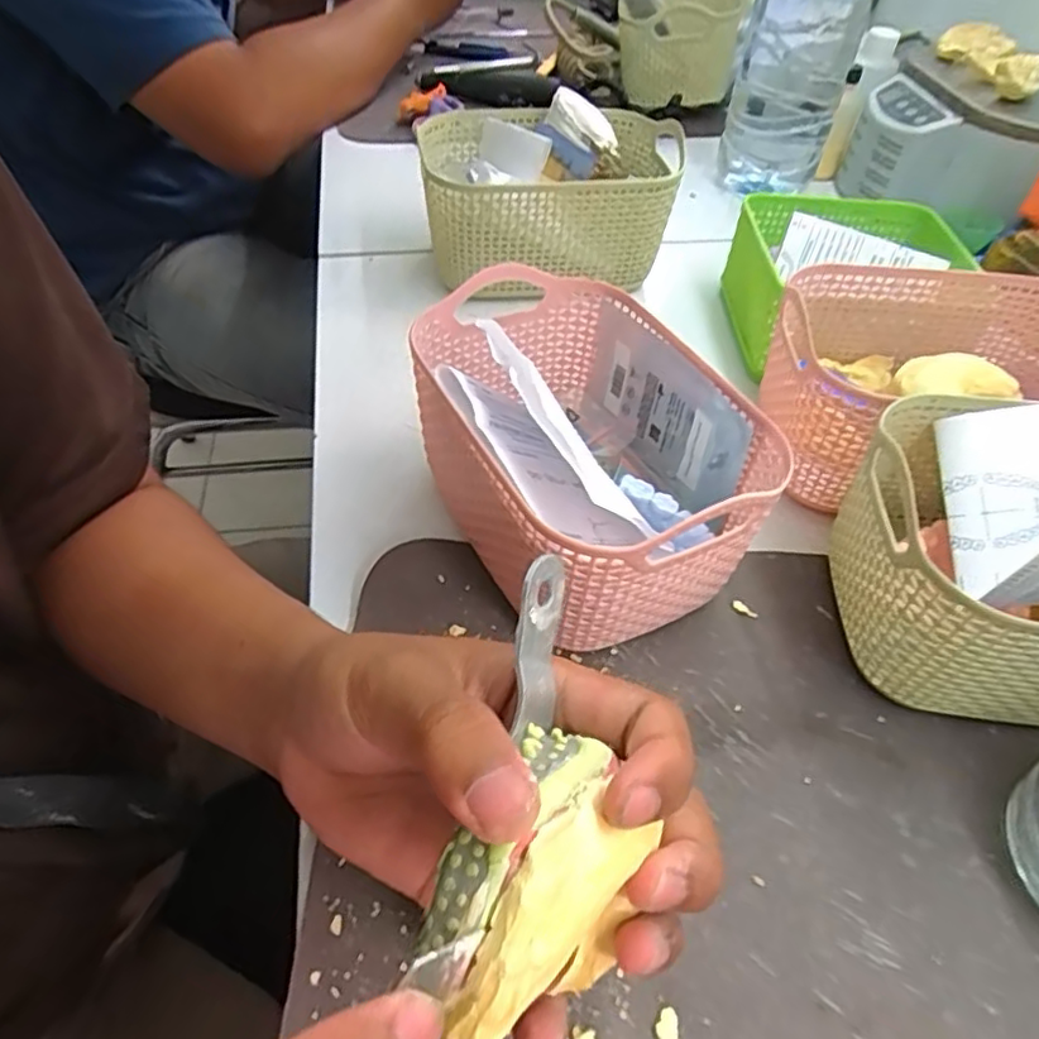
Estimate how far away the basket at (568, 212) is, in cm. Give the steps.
Endpoints: (420, 178), (682, 178)
Actual span ≈ 18.2 cm
Span in pixels = 682 - 420 = 262 px
Focal length ≈ 720 px
Distance from the camera = focal length × actual span / span in pixels = 720 × 18.2 / 262 = 50.0 cm
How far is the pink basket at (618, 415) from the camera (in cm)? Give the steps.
Endpoints: (420, 315), (722, 586)
Actual span ≈ 18.6 cm
Span in pixels = √((722 - 420)² + (586 - 315)²) = 406 px
Distance from the camera = focal length × actual span / span in pixels = 720 × 18.6 / 406 = 33.0 cm
